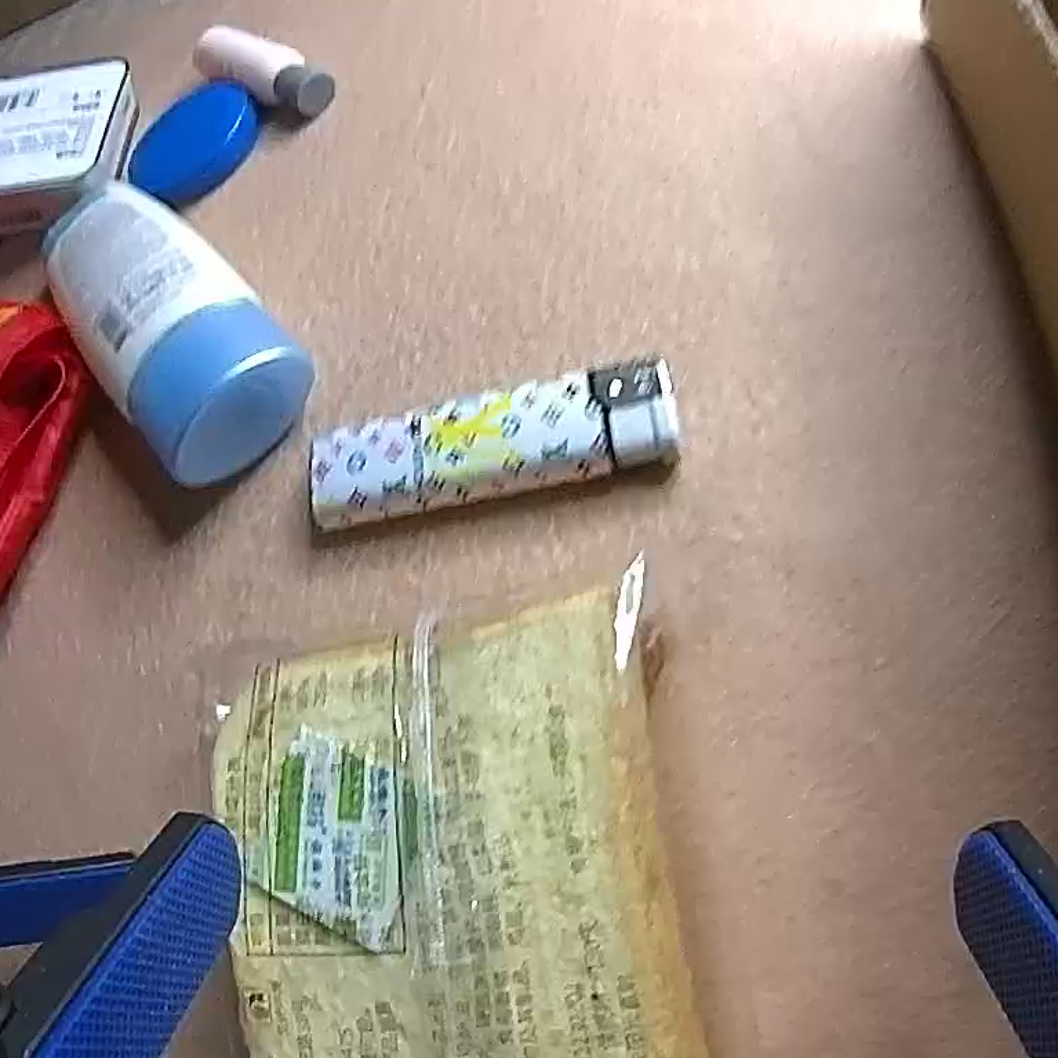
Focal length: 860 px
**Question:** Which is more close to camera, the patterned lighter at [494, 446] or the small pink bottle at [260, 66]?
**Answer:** patterned lighter

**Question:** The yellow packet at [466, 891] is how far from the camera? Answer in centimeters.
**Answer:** 12.8

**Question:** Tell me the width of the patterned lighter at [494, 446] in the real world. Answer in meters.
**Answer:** 0.024

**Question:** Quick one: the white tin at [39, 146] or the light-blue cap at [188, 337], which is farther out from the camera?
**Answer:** white tin

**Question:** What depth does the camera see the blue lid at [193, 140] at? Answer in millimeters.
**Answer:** 234

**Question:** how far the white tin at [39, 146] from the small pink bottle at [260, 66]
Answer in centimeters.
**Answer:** 8.9

